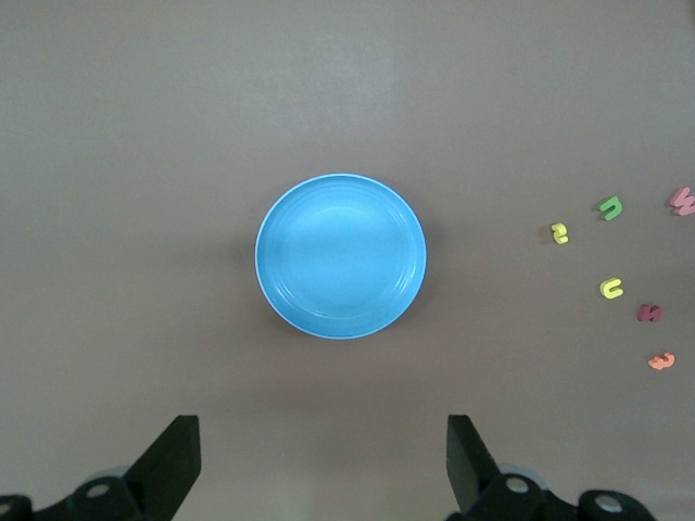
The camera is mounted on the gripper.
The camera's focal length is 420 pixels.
The approach depth from the fingertips to the blue plate @ <341, 252> is about 0.342 meters.
